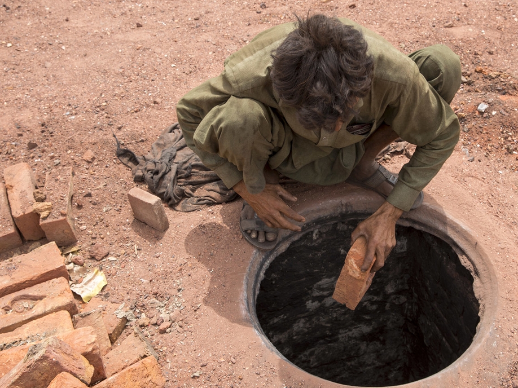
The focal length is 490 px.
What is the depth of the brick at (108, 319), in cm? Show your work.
Edges: (92, 298), (122, 331)
Actual size ≈ 23.0 cm
Size in the image = √((122 - 92)² + (331 - 298)²) = 45 px
Distance from the camera = focal length × actual size / size in the image = 490 × 23.0 / 45 = 250.4 cm
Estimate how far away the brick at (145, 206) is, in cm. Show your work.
Edges: (128, 197), (168, 220)
Actual size ≈ 27.3 cm
Size in the image = √((168 - 128)² + (220 - 197)²) = 46 px
Distance from the camera = focal length × actual size / size in the image = 490 × 27.3 / 46 = 290.8 cm
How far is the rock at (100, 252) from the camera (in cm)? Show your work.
Edges: (89, 252), (109, 252)
Actual size ≈ 11.8 cm
Size in the image = 109 - 89 = 20 px
Distance from the camera = focal length × actual size / size in the image = 490 × 11.8 / 20 = 289.1 cm
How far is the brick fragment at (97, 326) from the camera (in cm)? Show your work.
Edges: (89, 311), (102, 355)
Actual size ≈ 22.5 cm
Size in the image = √((102 - 89)² + (355 - 311)²) = 46 px
Distance from the camera = focal length × actual size / size in the image = 490 × 22.5 / 46 = 239.7 cm
